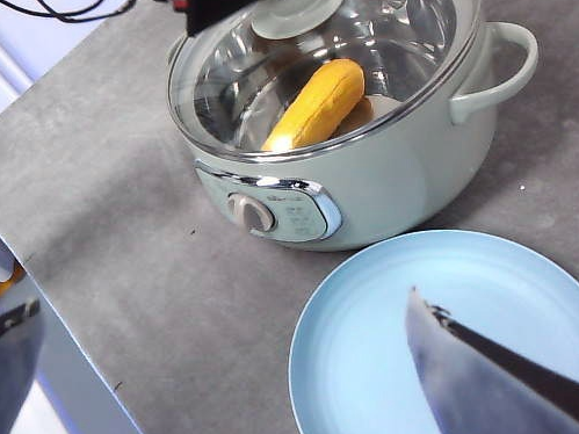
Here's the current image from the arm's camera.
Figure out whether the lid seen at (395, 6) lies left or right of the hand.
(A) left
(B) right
B
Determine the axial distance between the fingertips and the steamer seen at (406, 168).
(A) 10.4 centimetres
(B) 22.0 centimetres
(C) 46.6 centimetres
B
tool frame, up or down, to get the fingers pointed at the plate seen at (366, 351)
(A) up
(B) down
B
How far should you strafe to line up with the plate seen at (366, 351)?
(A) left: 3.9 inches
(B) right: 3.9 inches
B
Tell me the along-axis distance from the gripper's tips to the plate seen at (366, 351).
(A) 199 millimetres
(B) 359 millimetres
A
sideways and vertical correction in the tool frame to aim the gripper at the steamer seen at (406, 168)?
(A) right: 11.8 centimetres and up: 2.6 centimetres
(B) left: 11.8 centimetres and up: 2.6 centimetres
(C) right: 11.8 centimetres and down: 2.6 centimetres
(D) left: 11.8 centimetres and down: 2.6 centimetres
C
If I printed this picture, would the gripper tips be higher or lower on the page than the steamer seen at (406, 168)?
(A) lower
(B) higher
A
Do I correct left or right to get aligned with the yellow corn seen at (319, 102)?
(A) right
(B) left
A
